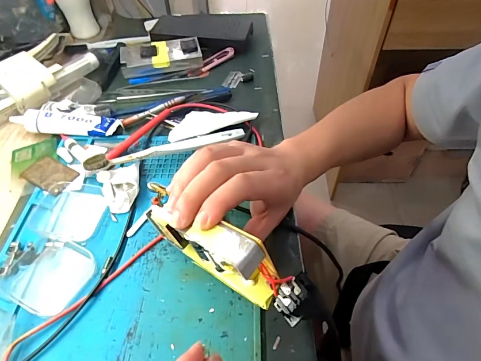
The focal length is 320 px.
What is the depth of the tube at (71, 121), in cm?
41.8
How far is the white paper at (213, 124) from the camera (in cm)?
42.1
